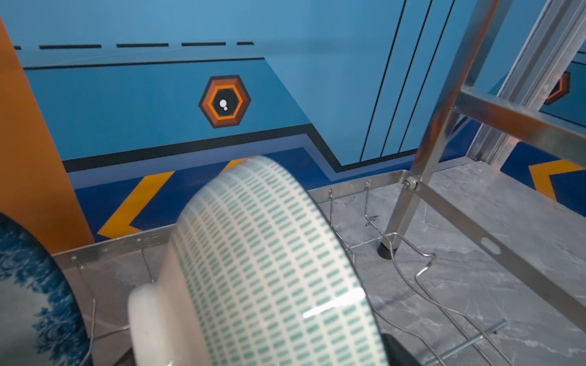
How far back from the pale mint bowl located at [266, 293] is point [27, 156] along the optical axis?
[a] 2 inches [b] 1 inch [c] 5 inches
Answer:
[c]
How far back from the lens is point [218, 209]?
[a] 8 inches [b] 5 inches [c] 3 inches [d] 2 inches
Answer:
[c]
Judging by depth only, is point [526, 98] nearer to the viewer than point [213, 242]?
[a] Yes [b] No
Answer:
[b]
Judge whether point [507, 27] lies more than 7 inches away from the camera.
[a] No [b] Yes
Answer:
[b]
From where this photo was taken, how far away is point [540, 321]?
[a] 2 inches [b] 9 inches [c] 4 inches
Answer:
[b]
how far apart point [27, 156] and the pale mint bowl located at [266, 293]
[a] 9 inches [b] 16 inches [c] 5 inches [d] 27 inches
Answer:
[a]
